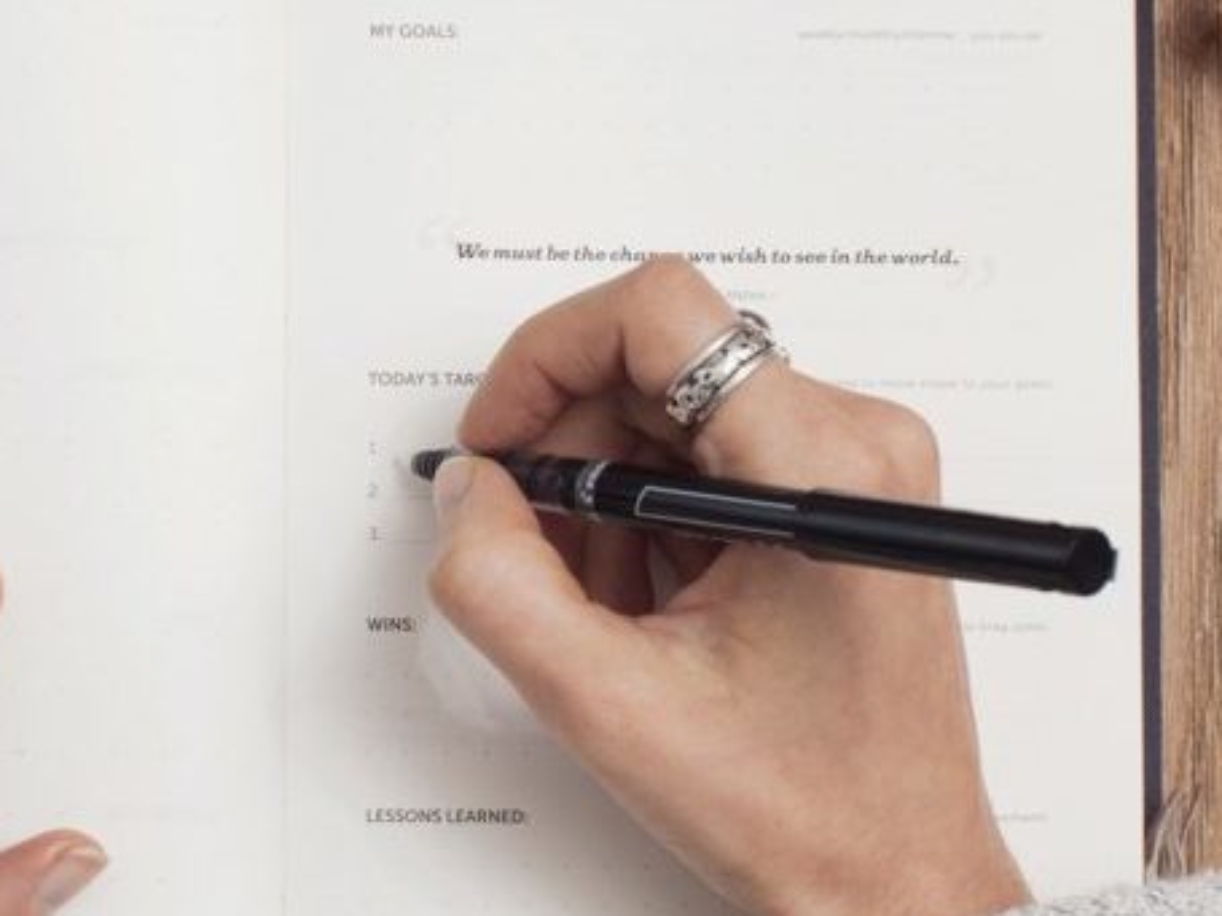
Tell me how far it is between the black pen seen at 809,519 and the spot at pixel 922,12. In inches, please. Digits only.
4.7
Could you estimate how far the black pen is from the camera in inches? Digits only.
13.6
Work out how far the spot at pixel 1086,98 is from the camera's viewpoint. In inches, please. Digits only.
16.4
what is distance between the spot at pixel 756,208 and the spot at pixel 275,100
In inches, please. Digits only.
3.4
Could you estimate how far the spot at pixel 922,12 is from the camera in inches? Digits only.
16.4
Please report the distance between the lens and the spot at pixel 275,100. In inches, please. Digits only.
16.4
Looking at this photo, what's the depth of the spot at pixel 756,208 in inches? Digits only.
16.3
